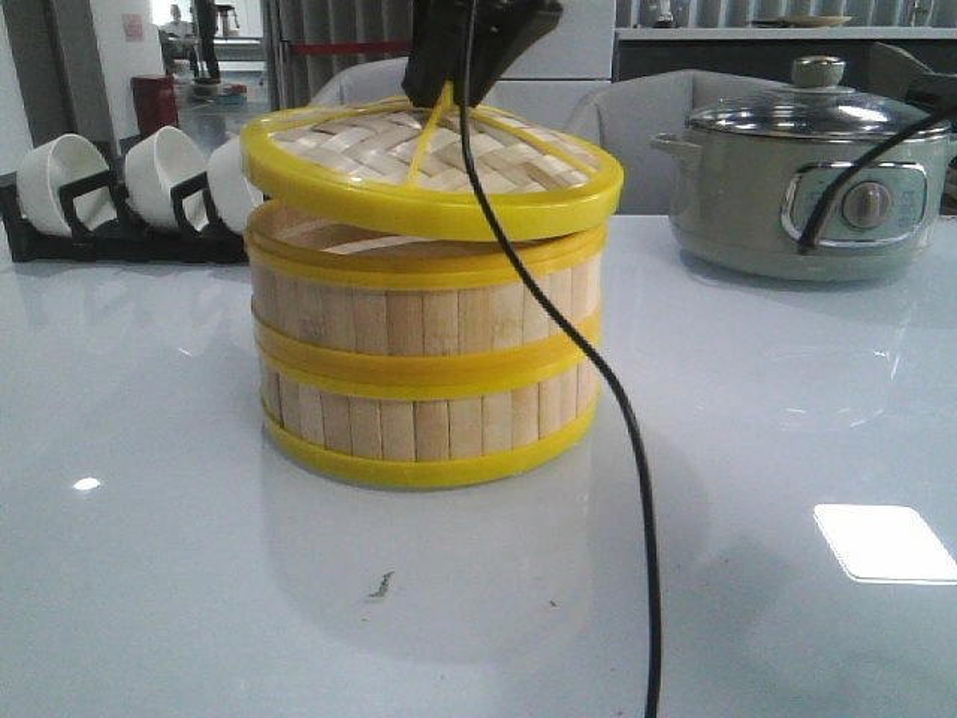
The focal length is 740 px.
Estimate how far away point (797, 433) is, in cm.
46.0
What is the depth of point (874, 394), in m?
0.50
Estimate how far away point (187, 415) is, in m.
0.48
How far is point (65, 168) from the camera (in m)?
0.82
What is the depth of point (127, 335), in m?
0.61
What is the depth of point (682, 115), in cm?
110.6
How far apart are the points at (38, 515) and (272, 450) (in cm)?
12.4
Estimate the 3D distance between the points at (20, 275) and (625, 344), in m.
0.62
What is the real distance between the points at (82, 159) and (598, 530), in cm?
74.4
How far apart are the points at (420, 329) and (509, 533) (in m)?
0.11
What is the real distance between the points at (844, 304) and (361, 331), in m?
0.49
